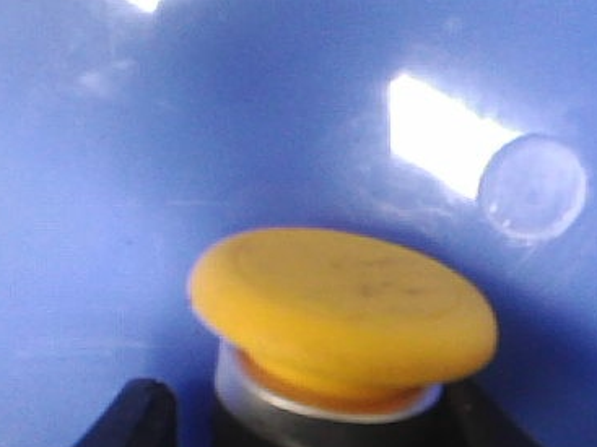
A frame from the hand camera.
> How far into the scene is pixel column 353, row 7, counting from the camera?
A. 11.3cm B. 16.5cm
A
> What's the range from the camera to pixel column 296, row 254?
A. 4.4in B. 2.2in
A
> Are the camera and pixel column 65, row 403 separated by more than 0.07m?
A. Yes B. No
A
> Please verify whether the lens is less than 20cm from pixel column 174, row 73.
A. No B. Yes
B
